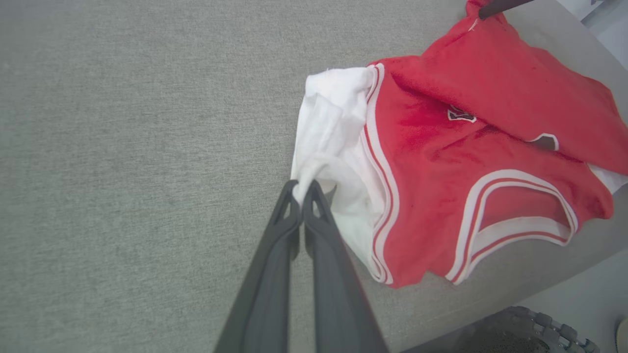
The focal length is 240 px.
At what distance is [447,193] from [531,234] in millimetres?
100

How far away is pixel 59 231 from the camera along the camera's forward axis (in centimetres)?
13.8

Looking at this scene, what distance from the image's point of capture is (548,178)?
231mm

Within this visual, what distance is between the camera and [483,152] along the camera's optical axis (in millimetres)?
223

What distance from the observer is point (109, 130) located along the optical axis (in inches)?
6.43

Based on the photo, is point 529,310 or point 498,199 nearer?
point 498,199

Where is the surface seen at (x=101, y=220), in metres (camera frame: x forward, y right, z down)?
(0.145, -0.133, 0.033)

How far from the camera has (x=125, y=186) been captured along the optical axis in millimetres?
154

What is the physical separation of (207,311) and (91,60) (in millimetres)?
209

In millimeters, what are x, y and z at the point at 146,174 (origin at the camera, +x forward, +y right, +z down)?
(159, -113, 4)

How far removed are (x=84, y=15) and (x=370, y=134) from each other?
27.1 cm

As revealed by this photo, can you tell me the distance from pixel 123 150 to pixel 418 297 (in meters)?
0.241

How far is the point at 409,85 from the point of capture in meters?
0.213

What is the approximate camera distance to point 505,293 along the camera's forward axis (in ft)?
0.686

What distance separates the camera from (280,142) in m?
0.186

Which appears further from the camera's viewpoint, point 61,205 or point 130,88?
point 130,88

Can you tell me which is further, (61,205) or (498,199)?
(498,199)
